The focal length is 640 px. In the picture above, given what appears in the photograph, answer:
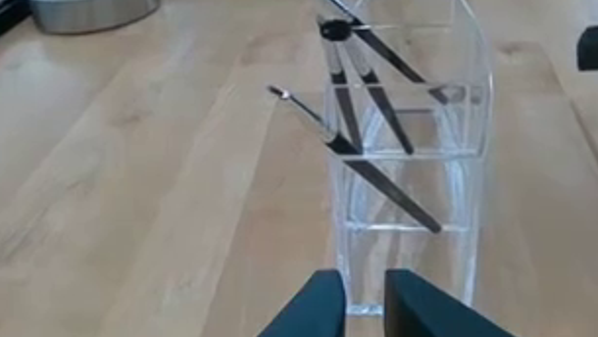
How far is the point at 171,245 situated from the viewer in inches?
12.40

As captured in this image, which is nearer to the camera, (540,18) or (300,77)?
(300,77)

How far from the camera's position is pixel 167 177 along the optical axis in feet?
1.211

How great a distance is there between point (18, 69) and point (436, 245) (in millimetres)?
399

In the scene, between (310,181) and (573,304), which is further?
(310,181)

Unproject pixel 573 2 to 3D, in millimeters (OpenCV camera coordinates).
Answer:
(233, -141, 541)

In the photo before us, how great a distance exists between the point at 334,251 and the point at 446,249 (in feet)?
0.169

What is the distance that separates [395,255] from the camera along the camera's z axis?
0.961 feet

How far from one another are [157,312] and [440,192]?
153 mm

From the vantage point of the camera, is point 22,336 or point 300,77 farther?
point 300,77

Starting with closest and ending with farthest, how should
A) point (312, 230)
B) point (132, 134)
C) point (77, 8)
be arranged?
point (312, 230) → point (132, 134) → point (77, 8)

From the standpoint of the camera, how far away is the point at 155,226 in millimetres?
329

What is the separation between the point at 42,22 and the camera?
1.976 feet

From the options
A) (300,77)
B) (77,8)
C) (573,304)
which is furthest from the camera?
(77,8)

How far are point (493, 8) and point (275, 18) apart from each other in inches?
7.49

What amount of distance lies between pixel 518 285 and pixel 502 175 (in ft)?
0.276

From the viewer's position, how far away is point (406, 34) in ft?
1.643

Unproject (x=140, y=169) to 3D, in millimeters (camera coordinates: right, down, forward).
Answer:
(-95, 1, 379)

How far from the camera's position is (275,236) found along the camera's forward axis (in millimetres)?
313

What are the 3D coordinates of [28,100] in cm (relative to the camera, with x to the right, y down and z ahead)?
(-20.5, -5.1, 48.0)

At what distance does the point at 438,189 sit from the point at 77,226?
191 millimetres

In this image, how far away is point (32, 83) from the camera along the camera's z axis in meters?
0.504

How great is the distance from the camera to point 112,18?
0.594 metres
